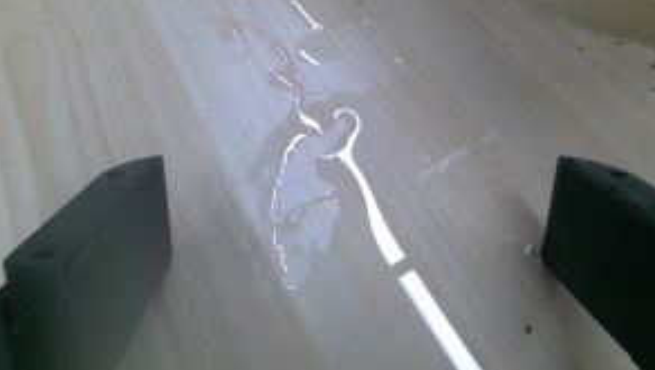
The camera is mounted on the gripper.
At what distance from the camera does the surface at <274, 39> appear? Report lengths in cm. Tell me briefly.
The depth of the surface at <274, 39> is 12.9 cm.

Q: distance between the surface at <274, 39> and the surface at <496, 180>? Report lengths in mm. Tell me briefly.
As the crow flies, the surface at <274, 39> to the surface at <496, 180> is 67 mm.

